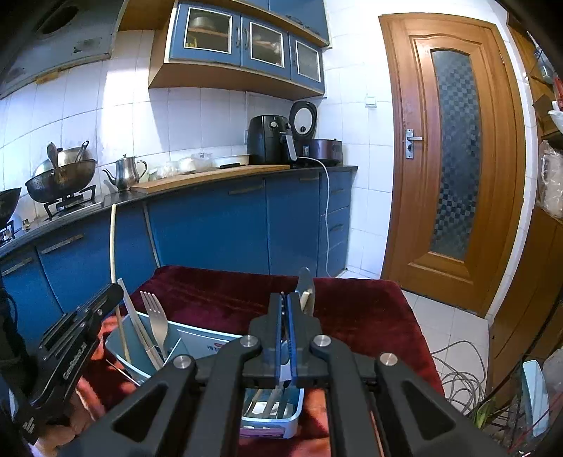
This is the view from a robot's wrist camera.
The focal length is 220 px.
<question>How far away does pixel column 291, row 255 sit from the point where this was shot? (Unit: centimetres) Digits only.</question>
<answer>107.9</answer>
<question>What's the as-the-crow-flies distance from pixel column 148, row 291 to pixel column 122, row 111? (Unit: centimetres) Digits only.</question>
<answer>93.4</answer>
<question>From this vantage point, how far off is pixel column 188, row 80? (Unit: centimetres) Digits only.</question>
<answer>77.8</answer>
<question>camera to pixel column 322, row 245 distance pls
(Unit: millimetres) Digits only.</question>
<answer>1277</answer>
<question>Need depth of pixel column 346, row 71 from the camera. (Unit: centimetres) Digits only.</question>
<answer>106.6</answer>
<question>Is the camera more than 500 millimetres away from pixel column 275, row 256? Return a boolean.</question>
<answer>True</answer>
